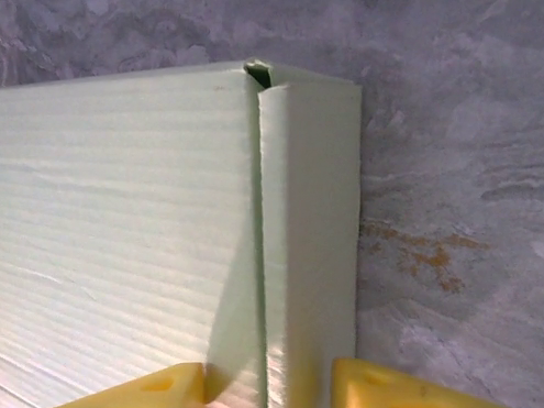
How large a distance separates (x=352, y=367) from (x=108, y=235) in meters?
0.061

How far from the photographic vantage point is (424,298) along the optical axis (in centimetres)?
10.5

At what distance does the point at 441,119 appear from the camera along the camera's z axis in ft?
0.310

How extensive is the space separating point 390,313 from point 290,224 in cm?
5.0

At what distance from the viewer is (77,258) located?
10.7 cm

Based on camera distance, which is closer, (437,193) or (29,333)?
(437,193)

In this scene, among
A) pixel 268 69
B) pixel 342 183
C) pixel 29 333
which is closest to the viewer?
pixel 268 69

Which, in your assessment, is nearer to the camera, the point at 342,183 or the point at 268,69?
the point at 268,69

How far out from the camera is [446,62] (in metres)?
0.092

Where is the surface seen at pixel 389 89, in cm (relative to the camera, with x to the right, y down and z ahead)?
(2.7, -2.6, 9.9)

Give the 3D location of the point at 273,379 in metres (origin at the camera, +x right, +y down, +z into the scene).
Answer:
(0.000, 0.034, 0.082)

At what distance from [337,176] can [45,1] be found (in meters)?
0.133

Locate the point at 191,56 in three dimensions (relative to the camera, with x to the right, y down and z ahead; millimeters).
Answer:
(-23, -43, 126)

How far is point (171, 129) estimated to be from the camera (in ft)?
0.269

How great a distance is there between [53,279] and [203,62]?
0.242 ft

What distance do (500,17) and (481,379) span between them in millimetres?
80

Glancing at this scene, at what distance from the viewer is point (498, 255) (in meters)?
0.094

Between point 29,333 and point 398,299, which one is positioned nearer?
point 398,299

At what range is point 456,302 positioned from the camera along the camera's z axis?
0.101 meters

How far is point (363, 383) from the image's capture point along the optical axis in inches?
3.03

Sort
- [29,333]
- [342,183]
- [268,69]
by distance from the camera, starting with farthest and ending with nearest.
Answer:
[29,333] → [342,183] → [268,69]

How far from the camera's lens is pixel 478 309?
0.098 metres

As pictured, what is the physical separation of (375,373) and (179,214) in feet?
0.161
